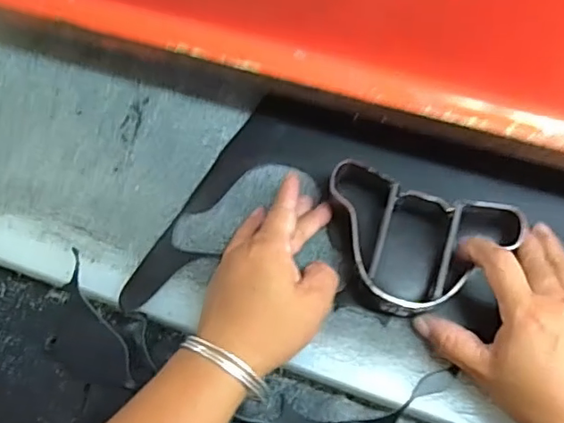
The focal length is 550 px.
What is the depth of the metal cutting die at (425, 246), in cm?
40.1
